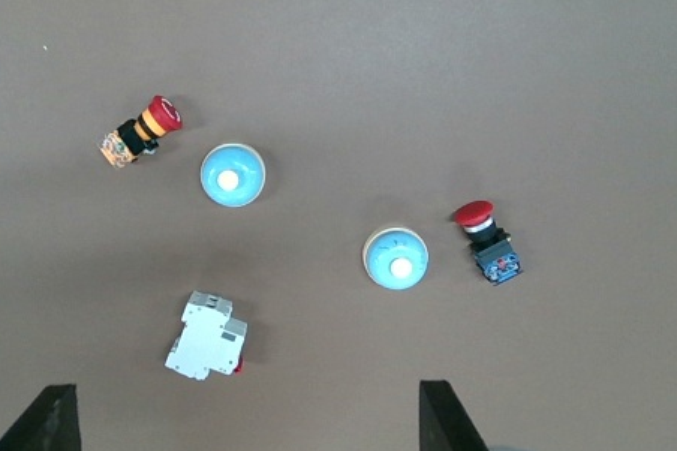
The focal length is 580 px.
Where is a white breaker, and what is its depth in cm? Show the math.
Pixel: (207, 337)
Endpoints: (196, 380), (224, 299)
Size in pixels = √((224 − 196)² + (380 − 299)²) = 86 px
Actual size ≈ 8.5 cm
Distance = focal length × actual size / size in pixels = 580 × 8.5 / 86 = 57.3 cm
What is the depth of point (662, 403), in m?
0.610
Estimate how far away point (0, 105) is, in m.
0.580
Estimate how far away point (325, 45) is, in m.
0.561
